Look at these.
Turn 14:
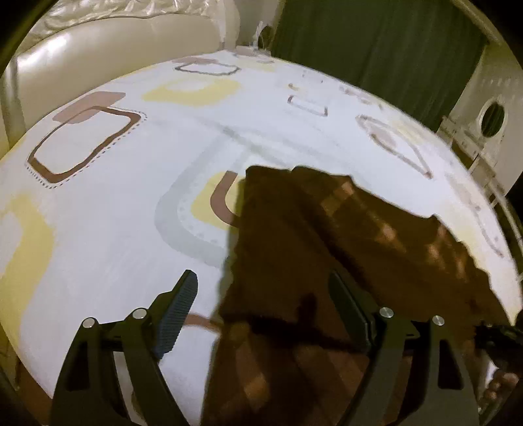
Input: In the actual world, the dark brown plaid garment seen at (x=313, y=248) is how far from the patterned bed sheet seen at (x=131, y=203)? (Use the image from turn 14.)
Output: 18.0 centimeters.
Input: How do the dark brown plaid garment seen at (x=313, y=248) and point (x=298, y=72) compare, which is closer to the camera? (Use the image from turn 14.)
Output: The dark brown plaid garment seen at (x=313, y=248).
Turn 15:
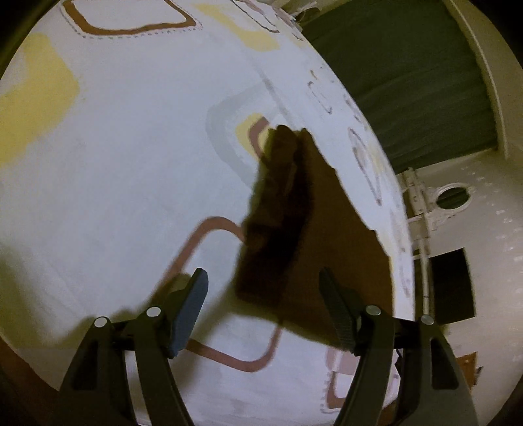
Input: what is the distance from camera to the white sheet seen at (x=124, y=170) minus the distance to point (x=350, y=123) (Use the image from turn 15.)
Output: -54.0 centimeters.
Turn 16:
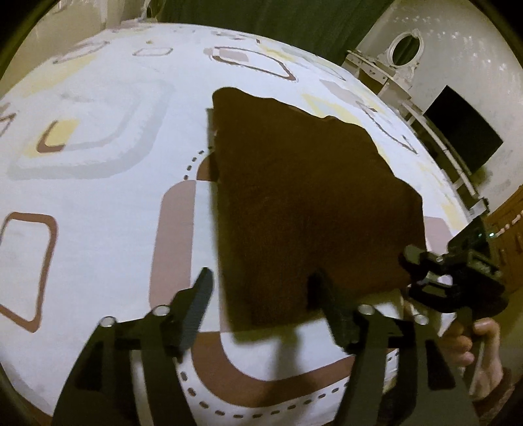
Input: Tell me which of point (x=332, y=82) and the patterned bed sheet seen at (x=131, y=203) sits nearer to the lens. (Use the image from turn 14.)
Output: The patterned bed sheet seen at (x=131, y=203).
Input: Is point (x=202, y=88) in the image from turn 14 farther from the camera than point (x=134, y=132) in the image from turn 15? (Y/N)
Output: Y.
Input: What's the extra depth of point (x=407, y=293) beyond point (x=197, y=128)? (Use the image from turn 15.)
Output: 52.4 centimeters.
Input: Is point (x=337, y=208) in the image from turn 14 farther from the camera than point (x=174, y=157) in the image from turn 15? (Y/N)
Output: Y.
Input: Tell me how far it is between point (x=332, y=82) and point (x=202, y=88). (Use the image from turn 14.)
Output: 83.0 centimeters.
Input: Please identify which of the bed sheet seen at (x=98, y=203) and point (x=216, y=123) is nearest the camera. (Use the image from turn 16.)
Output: The bed sheet seen at (x=98, y=203).
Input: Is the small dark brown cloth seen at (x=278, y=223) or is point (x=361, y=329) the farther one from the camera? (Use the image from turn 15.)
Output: The small dark brown cloth seen at (x=278, y=223).
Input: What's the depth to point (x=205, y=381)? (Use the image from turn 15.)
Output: 9.6 centimeters.
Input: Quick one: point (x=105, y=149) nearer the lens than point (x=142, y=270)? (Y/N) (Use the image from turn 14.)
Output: N.
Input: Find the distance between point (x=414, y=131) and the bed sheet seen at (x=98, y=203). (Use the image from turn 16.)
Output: 215.2 centimeters.
